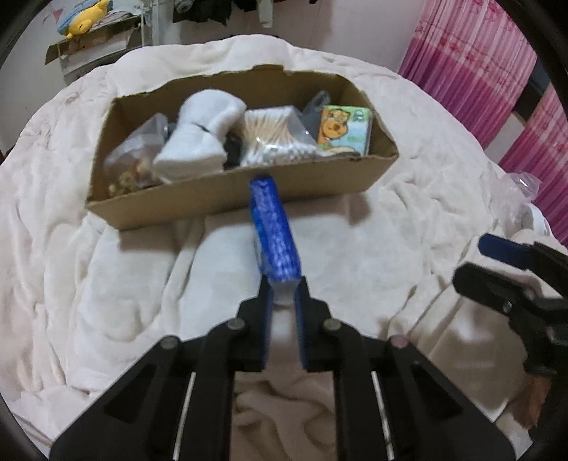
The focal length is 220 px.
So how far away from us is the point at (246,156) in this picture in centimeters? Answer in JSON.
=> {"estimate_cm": 16.5}
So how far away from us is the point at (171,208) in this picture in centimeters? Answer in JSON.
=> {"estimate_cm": 15.8}
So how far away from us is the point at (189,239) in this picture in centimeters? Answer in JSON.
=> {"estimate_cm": 18.7}
